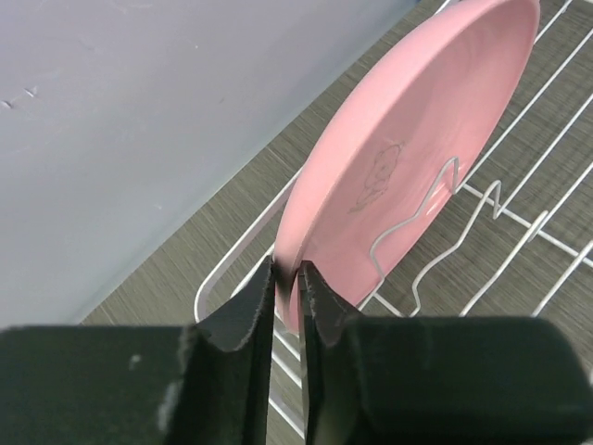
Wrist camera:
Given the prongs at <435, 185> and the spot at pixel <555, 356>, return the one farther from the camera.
the prongs at <435, 185>
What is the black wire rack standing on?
The rack is white, on a grey wood-grain surface.
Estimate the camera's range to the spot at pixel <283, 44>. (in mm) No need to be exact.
312 millimetres
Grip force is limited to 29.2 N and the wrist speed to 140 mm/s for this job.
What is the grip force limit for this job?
The grip force limit is 29.2 N.
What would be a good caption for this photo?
A dark gripper holds the edge of a pink plate standing in a white wire rack.
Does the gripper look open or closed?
Nearly closed, on the rim
